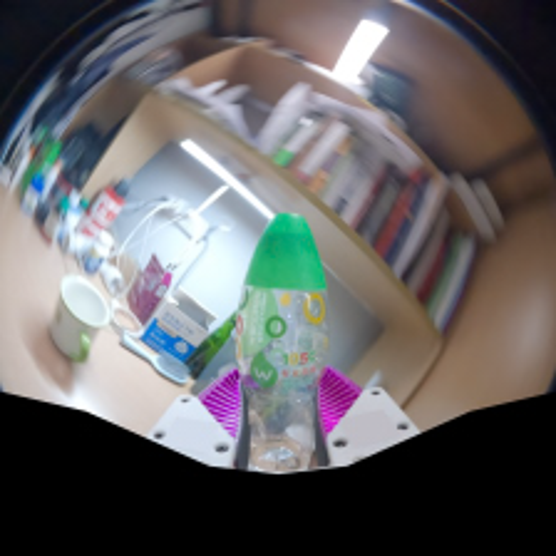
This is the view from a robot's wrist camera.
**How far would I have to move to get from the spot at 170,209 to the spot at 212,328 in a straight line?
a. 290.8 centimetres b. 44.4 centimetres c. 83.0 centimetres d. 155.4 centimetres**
b

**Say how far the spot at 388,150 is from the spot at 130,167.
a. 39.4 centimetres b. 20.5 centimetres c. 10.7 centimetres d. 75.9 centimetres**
d

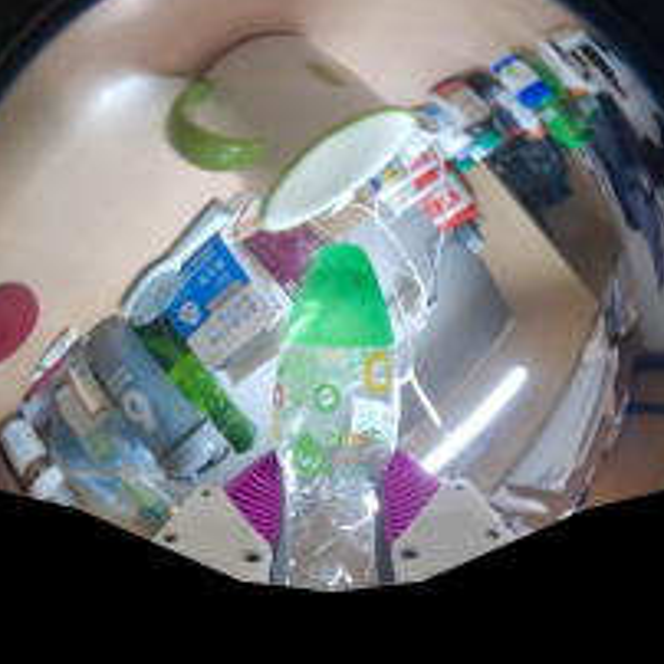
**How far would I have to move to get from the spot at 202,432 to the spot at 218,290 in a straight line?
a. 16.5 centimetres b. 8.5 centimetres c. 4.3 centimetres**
a

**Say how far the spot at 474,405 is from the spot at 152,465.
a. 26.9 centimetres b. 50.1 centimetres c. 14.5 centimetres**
b

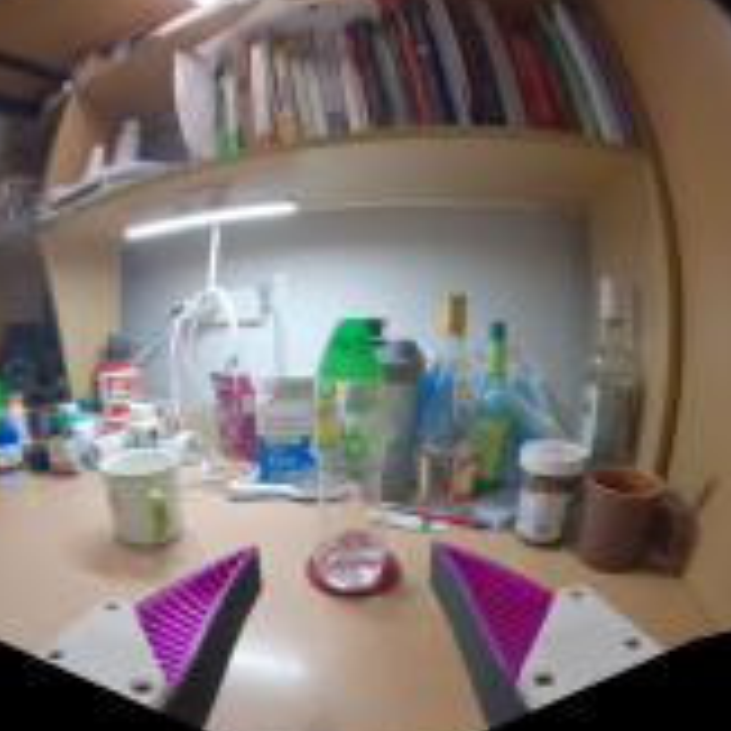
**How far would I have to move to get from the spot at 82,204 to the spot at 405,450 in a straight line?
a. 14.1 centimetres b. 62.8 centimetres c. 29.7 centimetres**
b

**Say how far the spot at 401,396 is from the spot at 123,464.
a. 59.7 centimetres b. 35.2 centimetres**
b

